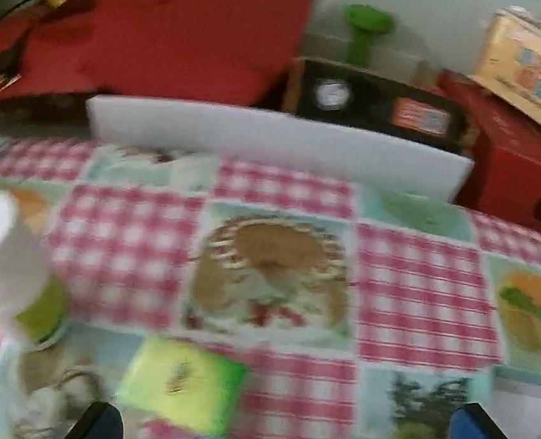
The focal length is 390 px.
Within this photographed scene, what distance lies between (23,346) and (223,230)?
0.559ft

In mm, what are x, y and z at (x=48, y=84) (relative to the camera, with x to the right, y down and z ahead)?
(-260, -174, 391)

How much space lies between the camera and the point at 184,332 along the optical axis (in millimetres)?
240

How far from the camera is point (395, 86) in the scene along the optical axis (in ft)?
1.17

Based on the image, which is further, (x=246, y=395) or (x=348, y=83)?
(x=348, y=83)

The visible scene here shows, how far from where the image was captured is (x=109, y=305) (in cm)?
24.8

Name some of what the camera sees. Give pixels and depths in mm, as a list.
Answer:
- yellow-green sponge pack (181, 383): 194 mm
- checked tablecloth (419, 279): 293 mm

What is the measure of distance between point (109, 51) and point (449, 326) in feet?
1.33

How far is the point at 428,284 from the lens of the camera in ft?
0.95

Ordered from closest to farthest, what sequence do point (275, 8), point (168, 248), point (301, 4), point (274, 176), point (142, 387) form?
point (142, 387)
point (168, 248)
point (274, 176)
point (275, 8)
point (301, 4)

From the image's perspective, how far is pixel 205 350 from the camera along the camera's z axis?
9.18 inches

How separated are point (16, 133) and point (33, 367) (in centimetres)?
47.2

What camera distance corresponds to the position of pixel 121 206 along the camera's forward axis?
307mm

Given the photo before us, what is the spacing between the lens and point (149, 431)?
0.631 ft

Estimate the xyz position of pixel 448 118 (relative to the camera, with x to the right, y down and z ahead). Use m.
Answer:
(0.184, -0.114, 0.372)

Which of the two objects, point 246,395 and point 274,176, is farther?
point 274,176

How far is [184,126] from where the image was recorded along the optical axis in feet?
1.28

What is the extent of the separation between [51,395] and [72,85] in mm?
337
